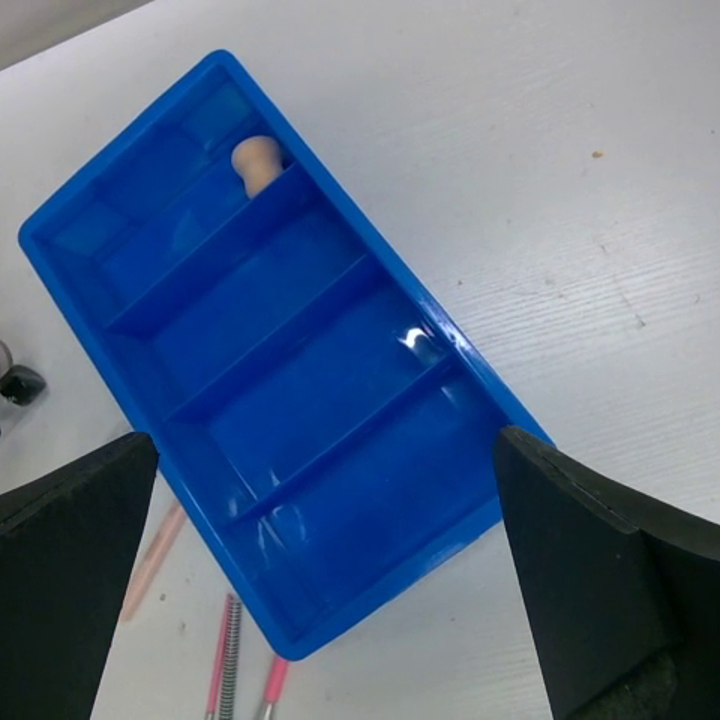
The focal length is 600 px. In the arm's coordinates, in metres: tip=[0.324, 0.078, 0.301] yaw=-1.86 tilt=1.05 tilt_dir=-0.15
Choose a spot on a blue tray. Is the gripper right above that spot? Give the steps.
Blue tray: pixel (321, 413)
Going straight down, the gripper lands at: (435, 453)
Offset right in the image ~ -0.080 m
Offset up in the image ~ 0.029 m
Image right, in the arm's axes = (cos(yaw), sin(yaw)) = (cos(-1.86), sin(-1.86)) = (-0.285, -0.958)
Image up, in the arm's axes = (-sin(yaw), cos(yaw)) = (0.958, -0.285)
Move = offset right * image right + offset up * image up = -0.080 * (-0.285, -0.958) + 0.029 * (0.958, -0.285) = (0.051, 0.068) m
Target = tip + move = (0.324, 0.078) + (0.051, 0.068) = (0.375, 0.146) m
Length of the move = sqrt(0.051**2 + 0.068**2) = 0.085 m
Lined up (within 0.02 m)? 0.085 >= 0.02, so no
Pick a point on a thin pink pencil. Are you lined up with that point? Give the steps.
Thin pink pencil: pixel (162, 546)
Going straight down, the gripper lands at: (435, 453)
Offset right in the image ~ -0.208 m
Offset up in the image ~ -0.067 m
Image right, in the arm's axes = (cos(yaw), sin(yaw)) = (cos(-1.86), sin(-1.86)) = (-0.285, -0.958)
Image up, in the arm's axes = (-sin(yaw), cos(yaw)) = (0.958, -0.285)
Move = offset right * image right + offset up * image up = -0.208 * (-0.285, -0.958) + (-0.067) * (0.958, -0.285) = (-0.005, 0.218) m
Target = tip + move = (0.324, 0.078) + (-0.005, 0.218) = (0.319, 0.296) m
Length of the move = sqrt((-0.005)**2 + 0.218**2) = 0.218 m
Lined up (within 0.02 m)? 0.218 >= 0.02, so no
